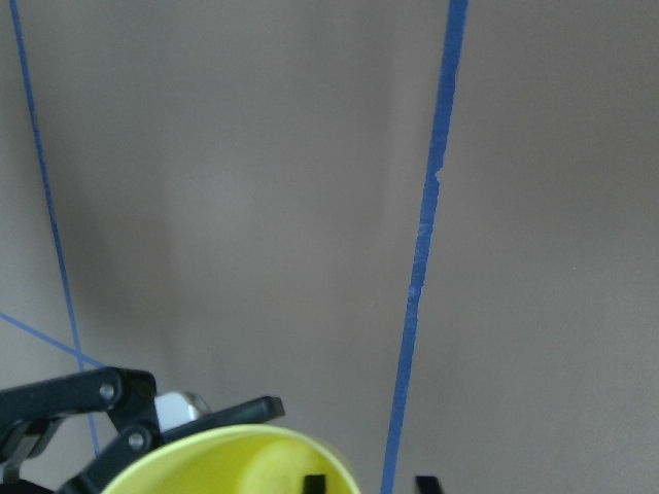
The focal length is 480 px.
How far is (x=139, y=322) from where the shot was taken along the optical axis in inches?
19.18

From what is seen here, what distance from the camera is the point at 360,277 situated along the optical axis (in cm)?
33.8

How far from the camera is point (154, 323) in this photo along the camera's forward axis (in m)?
0.475

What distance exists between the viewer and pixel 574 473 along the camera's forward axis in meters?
0.310

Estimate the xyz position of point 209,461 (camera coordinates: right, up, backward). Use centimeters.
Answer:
(-4.7, -8.4, -18.4)

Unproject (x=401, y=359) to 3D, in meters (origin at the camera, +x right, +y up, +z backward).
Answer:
(0.052, -0.083, -0.346)

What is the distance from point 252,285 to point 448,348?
0.164 m

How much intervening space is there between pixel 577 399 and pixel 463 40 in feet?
0.734

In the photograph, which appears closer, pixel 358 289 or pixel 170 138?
pixel 358 289

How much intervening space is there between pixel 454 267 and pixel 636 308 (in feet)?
0.330

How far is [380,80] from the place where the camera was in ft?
0.933

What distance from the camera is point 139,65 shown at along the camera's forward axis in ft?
1.218

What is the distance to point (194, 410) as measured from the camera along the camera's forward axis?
20.1cm

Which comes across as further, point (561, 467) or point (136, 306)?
point (136, 306)

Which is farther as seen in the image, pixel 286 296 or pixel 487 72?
pixel 286 296

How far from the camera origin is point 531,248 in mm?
275

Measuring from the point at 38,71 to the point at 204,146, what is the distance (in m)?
0.199

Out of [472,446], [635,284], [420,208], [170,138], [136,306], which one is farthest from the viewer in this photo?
[136,306]

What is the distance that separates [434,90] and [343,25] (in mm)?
68

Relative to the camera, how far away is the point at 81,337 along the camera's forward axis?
21.74 inches

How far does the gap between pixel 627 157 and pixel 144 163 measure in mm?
351

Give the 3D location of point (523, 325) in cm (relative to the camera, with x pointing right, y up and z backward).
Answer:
(11.9, -5.0, -29.3)

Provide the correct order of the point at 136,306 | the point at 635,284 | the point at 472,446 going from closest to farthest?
the point at 635,284 < the point at 472,446 < the point at 136,306
